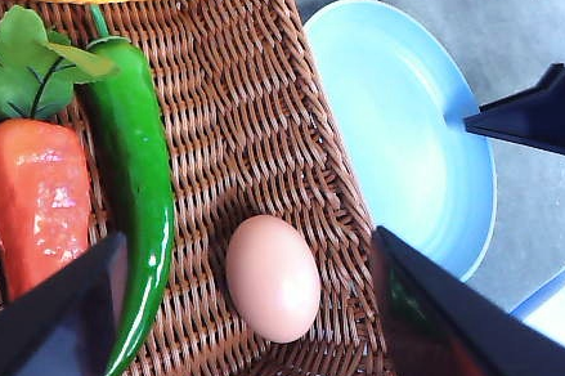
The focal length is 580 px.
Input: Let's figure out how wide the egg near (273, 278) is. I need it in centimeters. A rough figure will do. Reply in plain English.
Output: To grasp the egg near (273, 278), the gripper must open about 5 centimeters.
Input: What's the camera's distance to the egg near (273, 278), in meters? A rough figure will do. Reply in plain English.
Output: In camera coordinates, the egg near (273, 278) has a depth of 0.27 meters.
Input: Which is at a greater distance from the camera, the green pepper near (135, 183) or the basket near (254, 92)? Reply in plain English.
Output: Of the green pepper near (135, 183) and the basket near (254, 92), the camera is farther from the basket.
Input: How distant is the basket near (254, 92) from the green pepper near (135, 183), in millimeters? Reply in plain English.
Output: The vector from the green pepper near (135, 183) to the basket near (254, 92) has a length of 90 millimeters.
